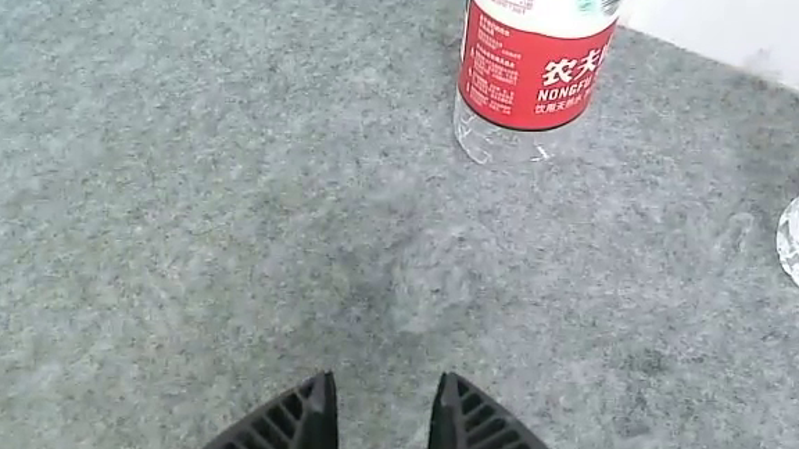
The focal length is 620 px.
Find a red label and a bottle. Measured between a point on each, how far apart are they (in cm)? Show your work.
Red label: pixel (537, 68), depth: about 24.8 cm
Bottle: pixel (504, 139), depth: about 28.7 cm
Gap in the image plane: about 1.9 cm
Depth gap = 28.7 - 24.8 = 3.9 cm
Distance = sqrt(gap in the image plane^2 + depth gap^2) = sqrt(1.9^2 + 3.9^2) = 4.3 cm
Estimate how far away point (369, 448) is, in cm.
25.1
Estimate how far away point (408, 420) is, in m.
0.256
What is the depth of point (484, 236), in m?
0.297
